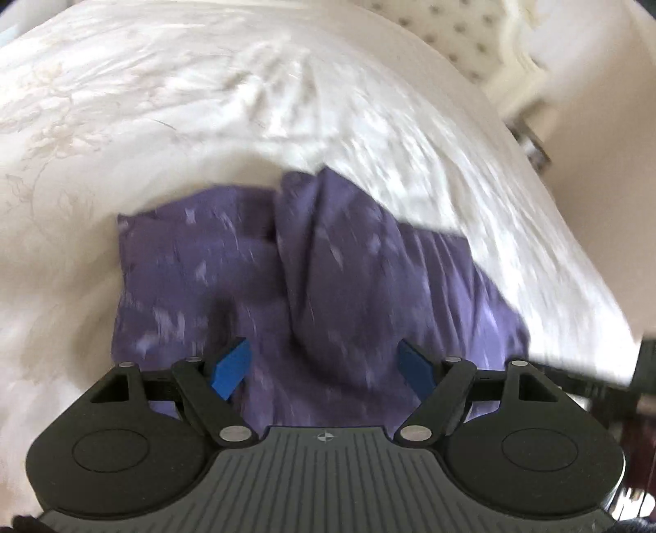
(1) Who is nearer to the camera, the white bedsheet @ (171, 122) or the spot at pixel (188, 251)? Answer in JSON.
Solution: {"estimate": "spot at pixel (188, 251)"}
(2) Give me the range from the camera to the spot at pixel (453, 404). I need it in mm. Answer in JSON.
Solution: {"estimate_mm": 70}
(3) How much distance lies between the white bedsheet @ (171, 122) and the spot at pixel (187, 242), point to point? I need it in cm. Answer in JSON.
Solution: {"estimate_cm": 16.6}
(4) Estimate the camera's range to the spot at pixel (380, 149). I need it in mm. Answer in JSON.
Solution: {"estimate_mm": 445}
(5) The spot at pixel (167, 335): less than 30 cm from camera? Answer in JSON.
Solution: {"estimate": true}
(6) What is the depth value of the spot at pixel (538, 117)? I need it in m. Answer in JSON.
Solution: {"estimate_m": 1.249}
